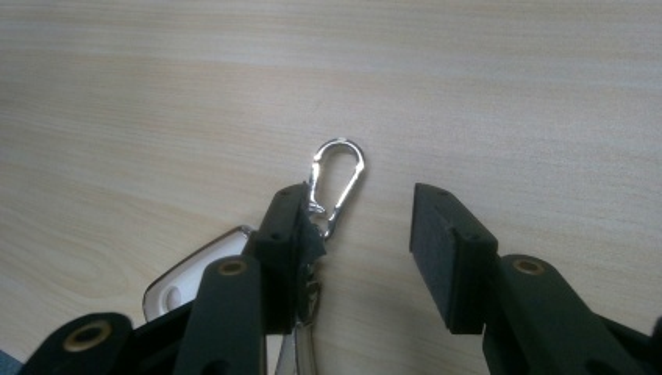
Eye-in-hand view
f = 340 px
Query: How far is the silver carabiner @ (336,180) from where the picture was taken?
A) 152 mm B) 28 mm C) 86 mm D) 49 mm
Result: A)
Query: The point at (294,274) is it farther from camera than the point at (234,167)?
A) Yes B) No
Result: B)
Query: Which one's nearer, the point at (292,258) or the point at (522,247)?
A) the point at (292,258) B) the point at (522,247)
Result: A)
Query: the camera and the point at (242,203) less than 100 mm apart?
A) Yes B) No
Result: B)
